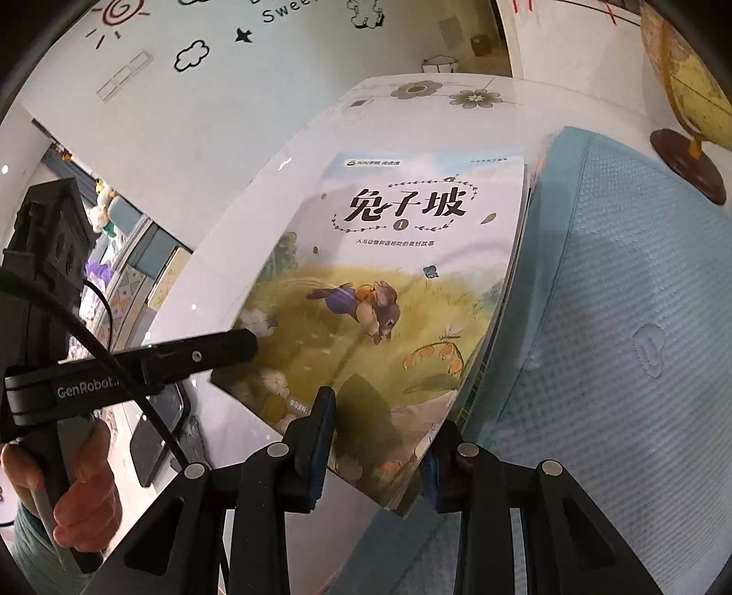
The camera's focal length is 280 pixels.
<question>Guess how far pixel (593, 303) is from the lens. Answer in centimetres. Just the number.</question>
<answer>13.9</answer>
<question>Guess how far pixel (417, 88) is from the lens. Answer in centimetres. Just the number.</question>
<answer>34.9</answer>
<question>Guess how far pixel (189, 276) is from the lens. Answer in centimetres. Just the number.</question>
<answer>33.9</answer>
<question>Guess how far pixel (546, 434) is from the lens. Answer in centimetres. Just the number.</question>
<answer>12.5</answer>
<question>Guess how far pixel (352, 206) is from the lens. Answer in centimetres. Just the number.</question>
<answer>17.4</answer>
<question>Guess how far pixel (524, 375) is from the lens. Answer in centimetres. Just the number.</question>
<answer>14.4</answer>
